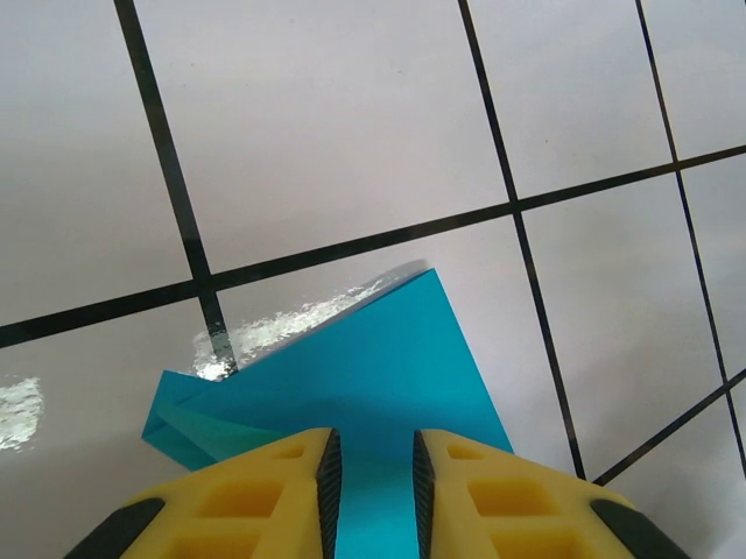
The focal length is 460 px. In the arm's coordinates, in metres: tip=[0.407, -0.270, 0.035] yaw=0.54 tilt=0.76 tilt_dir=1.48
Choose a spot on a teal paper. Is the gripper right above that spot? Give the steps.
Teal paper: pixel (389, 372)
Spot straight below the gripper: (330, 430)
Gap right in the image ≈ 0.017 m
Gap up in the image ≈ 0.014 m
Image right, in the arm's axes = (cos(yaw), sin(yaw)) = (cos(0.54), sin(0.54)) = (0.858, 0.514)
Image up, in the arm's axes = (-sin(yaw), cos(yaw)) = (-0.514, 0.858)
Move = gap right * image right + gap up * image up = 0.017 * (0.858, 0.514) + 0.014 * (-0.514, 0.858) = (0.007, 0.021) m
Goal = tip + move = (0.407, -0.270) + (0.007, 0.021) = (0.414, -0.249) m
Length of the move = sqrt(0.007^2 + 0.021^2) = 0.022 m
Lined up (within 0.02 m)? 0.022 >= 0.02, so no
